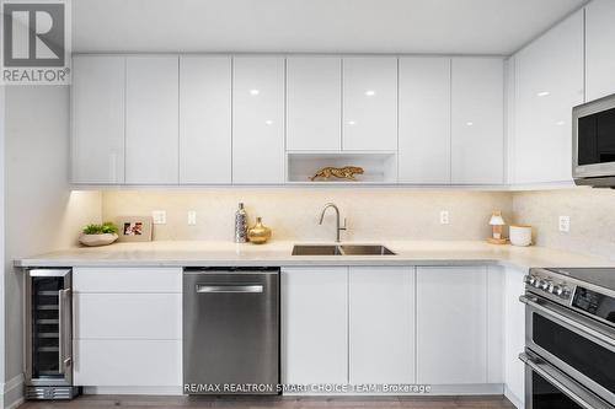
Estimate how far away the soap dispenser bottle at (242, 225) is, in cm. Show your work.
Endpoints: (241, 202), (241, 243)
Real size: about 32.9 cm
Size in pixels = 243 - 202 = 41 px
Focal length: about 350 px
Depth = focal length * real size / size in pixels = 350 * 32.9 / 41 = 280.9 cm
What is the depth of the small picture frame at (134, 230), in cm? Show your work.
Endpoints: (117, 227), (153, 227)
Real size: about 29.4 cm
Size in pixels = 153 - 117 = 36 px
Depth = focal length * real size / size in pixels = 350 * 29.4 / 36 = 285.8 cm
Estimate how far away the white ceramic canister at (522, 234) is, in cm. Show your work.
Endpoints: (508, 235), (532, 235)
Real size: about 18.2 cm
Size in pixels = 532 - 508 = 24 px
Depth = focal length * real size / size in pixels = 350 * 18.2 / 24 = 265.4 cm
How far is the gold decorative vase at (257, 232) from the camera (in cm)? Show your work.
Endpoints: (259, 216), (259, 244)
Real size: about 21.4 cm
Size in pixels = 244 - 216 = 28 px
Depth = focal length * real size / size in pixels = 350 * 21.4 / 28 = 267.5 cm
